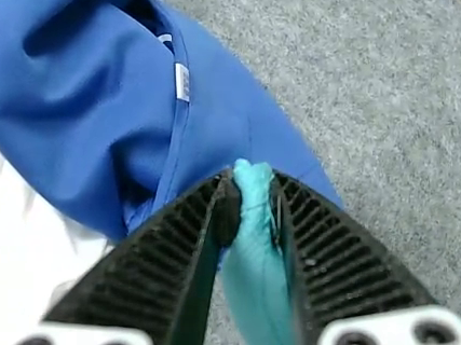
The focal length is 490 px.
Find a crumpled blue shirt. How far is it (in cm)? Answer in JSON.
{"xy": [69, 65], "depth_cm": 18.4}
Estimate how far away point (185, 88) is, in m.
0.196
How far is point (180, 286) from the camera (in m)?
0.090
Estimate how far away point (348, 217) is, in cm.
10.7
